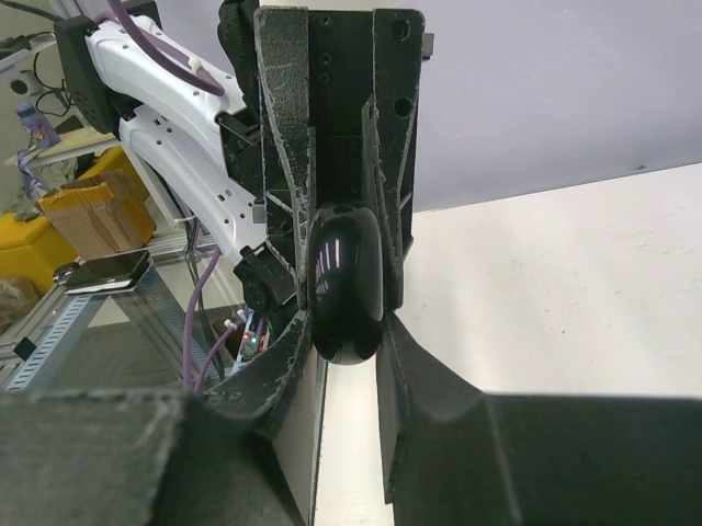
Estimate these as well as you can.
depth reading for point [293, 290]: 492 mm.
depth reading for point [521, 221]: 635 mm.
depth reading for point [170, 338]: 1026 mm.
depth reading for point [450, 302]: 545 mm.
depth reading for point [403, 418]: 77 mm.
